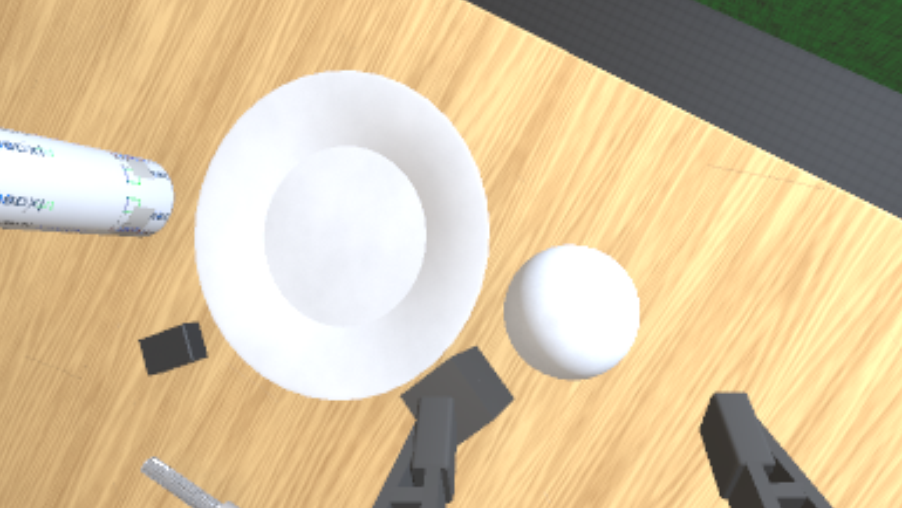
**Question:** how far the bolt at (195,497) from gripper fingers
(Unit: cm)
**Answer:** Measured from the fingertips, the bolt at (195,497) is 32.6cm away.

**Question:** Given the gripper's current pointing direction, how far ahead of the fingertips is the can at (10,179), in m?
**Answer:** To be level with the can at (10,179), the gripper must still advance 0.159m.

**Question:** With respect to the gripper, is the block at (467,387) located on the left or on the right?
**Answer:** From the hand's current position, the block at (467,387) is to the left.

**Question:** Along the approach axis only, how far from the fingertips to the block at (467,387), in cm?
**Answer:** In the gripper's forward direction, the gap from the tips to the block at (467,387) measures 9.1cm.

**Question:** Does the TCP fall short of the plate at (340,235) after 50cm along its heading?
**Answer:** no

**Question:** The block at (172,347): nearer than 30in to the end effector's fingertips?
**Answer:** yes

